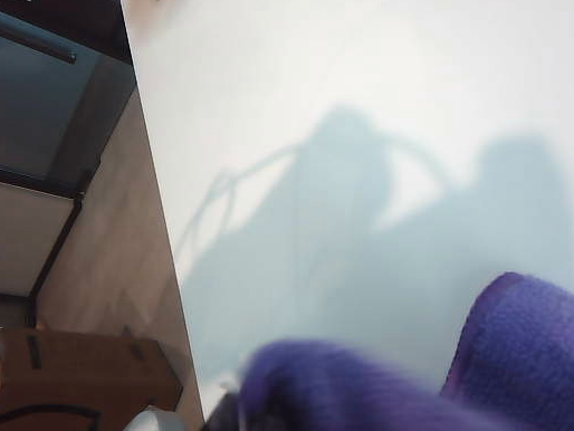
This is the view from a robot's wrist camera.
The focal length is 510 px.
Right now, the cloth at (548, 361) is 0.081 m from the gripper tips.
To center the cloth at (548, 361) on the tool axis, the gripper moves 0.072 m to the right and 0.022 m down.
